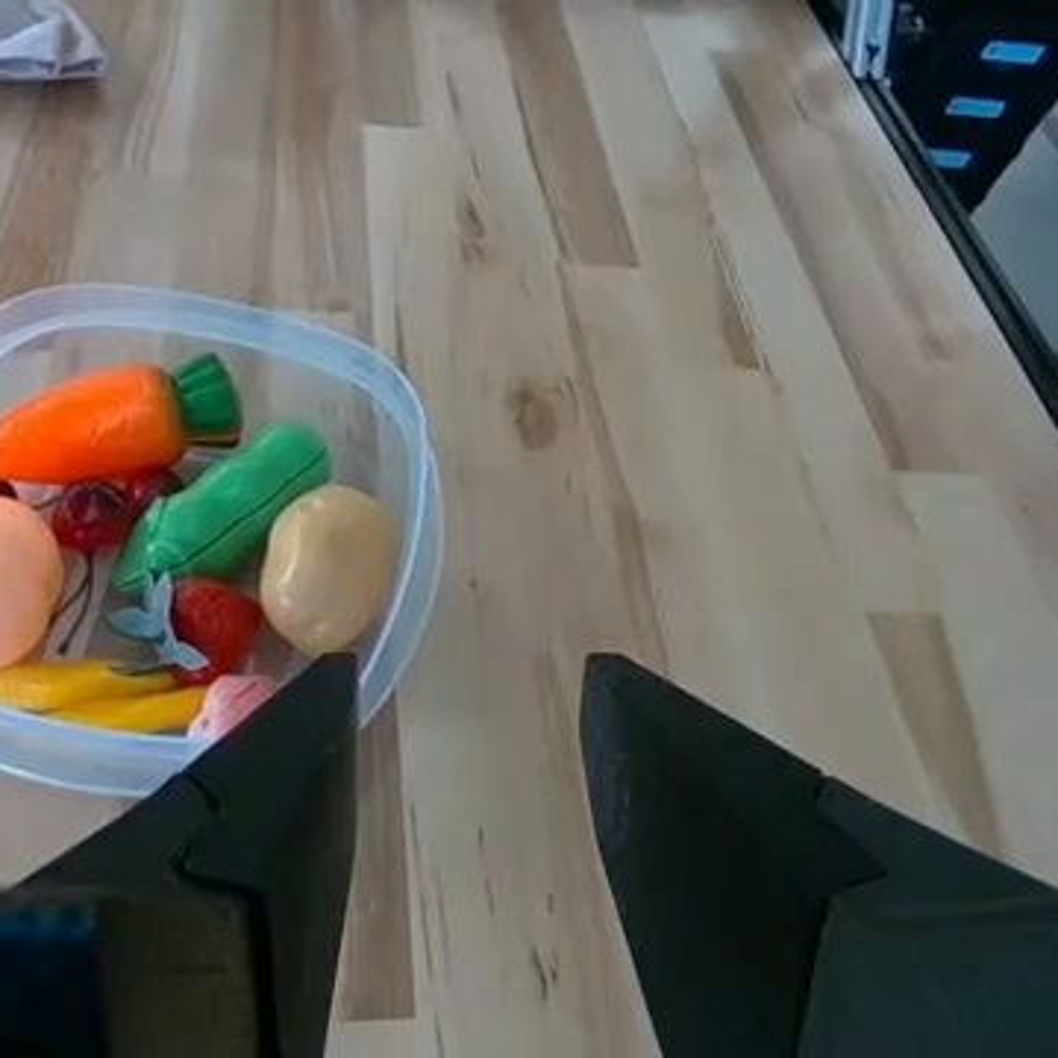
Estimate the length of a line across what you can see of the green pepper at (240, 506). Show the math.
Physical span ~ 8.5 cm
Endpoints: (121, 589), (326, 447)
Span in pixels = sqrt((326 - 121)**2 + (589 - 447)**2) = 249 px
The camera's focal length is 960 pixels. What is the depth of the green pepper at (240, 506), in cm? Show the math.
Depth = focal length * physical span / span in pixels = 960 * 8.5 / 249 = 32.8 cm
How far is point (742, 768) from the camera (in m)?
0.076
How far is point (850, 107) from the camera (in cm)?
59.0
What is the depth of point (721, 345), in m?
0.445
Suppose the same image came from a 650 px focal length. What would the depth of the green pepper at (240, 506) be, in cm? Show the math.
Depth = focal length * physical span / span in pixels = 650 * 8.5 / 249 = 22.2 cm
